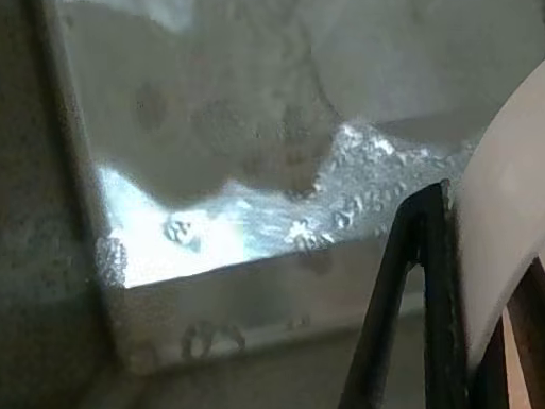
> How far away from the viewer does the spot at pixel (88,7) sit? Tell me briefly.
Estimated at 16.7 in.
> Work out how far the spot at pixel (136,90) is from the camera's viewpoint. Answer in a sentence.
That's 16.7 in.
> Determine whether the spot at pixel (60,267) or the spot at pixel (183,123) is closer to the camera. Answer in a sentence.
The spot at pixel (60,267) is closest.
